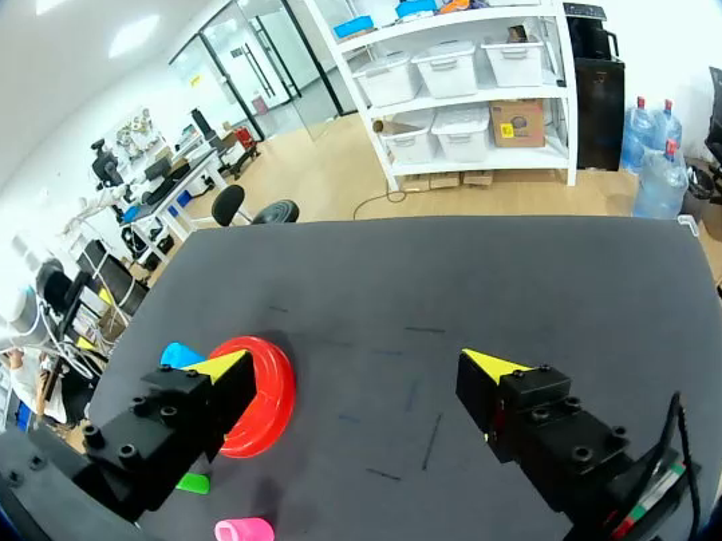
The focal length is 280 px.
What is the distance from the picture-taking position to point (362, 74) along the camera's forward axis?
1.183 meters

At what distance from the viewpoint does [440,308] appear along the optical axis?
1.018ft

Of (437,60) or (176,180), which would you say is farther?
(176,180)

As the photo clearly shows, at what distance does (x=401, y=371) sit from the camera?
0.281 metres

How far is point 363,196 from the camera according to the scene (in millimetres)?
1904

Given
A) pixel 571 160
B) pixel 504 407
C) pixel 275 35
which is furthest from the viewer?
pixel 275 35

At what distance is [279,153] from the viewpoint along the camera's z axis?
332.7 cm

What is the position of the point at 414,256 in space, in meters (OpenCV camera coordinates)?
(0.072, -0.019, 0.375)

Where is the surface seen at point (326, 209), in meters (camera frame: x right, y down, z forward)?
(-0.250, -0.435, 1.991)

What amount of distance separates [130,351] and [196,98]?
5.000 metres

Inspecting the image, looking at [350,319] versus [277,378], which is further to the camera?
[350,319]

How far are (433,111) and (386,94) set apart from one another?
374 mm

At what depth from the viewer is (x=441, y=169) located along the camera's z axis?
150.3cm

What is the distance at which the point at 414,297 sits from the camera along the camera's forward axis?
0.334 m

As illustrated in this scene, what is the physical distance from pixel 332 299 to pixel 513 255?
0.243m

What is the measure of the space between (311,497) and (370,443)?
9.0cm

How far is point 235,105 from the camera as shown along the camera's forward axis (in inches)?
144.08

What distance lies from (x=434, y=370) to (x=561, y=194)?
4.827 feet

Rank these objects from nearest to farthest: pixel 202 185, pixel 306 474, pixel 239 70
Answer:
pixel 306 474
pixel 239 70
pixel 202 185

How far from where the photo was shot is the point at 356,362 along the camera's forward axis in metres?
0.309

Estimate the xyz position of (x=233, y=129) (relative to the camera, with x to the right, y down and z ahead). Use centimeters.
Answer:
(-202.3, -220.2, 374.5)

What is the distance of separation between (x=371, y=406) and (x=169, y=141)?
5.485 m

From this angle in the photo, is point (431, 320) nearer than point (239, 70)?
Yes
